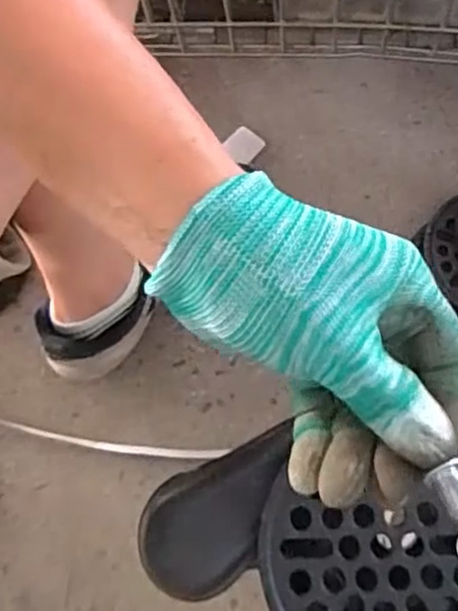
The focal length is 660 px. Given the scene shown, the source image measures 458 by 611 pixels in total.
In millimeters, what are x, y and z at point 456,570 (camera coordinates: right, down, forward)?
(129, 142, 402)

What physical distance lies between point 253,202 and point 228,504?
27.2cm

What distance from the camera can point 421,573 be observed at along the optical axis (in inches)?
15.90

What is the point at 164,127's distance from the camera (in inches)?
9.95

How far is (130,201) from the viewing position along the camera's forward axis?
268 millimetres

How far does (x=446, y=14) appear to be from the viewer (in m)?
0.53

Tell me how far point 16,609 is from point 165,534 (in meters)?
0.32

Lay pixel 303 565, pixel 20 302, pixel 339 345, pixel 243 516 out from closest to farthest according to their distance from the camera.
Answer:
pixel 339 345, pixel 303 565, pixel 243 516, pixel 20 302

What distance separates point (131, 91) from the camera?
25.3cm

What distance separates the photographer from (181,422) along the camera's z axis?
0.74 meters

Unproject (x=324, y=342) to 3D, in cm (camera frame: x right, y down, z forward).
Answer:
(3.6, 1.2, 25.1)

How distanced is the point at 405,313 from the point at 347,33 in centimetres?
43.6

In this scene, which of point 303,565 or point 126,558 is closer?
point 303,565

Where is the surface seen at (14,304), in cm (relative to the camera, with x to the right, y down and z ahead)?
(-22.9, -1.0, 76.8)

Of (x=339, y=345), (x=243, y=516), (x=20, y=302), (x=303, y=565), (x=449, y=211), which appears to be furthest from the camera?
(x=20, y=302)

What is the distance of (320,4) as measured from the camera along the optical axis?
0.54 metres

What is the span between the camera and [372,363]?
26.0 cm

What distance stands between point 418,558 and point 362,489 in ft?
0.51

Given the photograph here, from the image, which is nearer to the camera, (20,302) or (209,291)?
(209,291)

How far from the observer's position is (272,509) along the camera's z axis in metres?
0.42

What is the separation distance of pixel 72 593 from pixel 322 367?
550 millimetres

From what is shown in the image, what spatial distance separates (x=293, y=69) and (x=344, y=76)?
64mm
